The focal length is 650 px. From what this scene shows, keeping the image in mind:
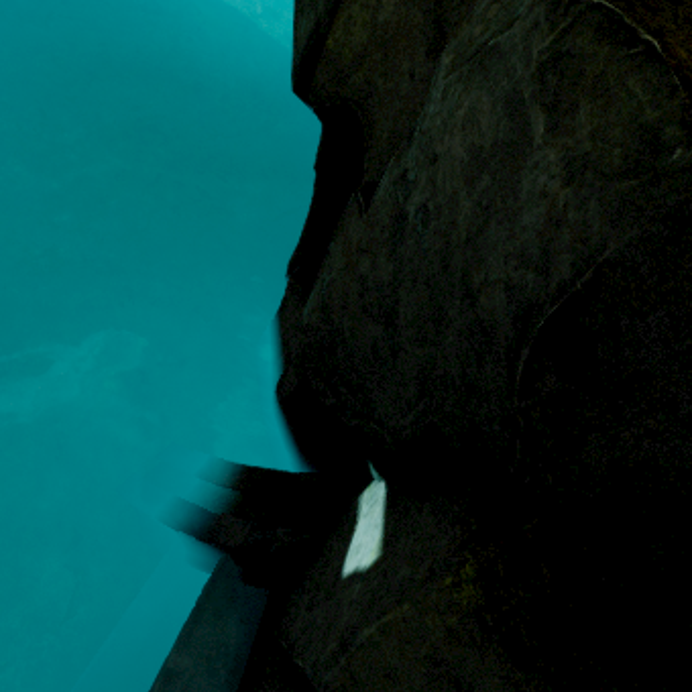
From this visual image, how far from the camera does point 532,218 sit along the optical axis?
1.63 m

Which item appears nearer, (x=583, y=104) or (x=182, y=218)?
(x=583, y=104)

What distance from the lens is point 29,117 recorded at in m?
5.37

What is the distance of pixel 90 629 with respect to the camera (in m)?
4.08

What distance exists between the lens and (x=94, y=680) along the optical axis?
3.75 m

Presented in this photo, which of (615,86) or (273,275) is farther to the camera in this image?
(273,275)

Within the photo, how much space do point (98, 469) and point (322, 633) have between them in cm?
237

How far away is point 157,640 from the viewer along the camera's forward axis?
3.89 metres

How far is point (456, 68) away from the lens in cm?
208

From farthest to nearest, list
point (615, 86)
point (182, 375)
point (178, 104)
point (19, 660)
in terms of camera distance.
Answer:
point (178, 104), point (182, 375), point (19, 660), point (615, 86)

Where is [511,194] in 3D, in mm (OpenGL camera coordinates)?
(451, 417, -1709)

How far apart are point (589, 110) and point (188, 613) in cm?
358

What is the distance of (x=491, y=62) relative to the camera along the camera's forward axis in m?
1.81

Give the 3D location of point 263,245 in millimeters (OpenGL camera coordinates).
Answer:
(-697, 898, -5571)

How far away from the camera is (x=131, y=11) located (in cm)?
630

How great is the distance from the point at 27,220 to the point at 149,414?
6.04 feet

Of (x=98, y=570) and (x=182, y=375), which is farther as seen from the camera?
(x=182, y=375)

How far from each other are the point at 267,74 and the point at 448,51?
15.5 feet

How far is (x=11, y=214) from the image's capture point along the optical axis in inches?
199

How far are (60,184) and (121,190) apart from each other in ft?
1.53

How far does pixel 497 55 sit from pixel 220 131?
4645 mm

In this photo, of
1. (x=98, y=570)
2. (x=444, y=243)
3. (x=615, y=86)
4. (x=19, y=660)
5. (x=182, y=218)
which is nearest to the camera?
(x=615, y=86)

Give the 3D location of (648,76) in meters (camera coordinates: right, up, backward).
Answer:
(0.67, 0.60, -1.36)
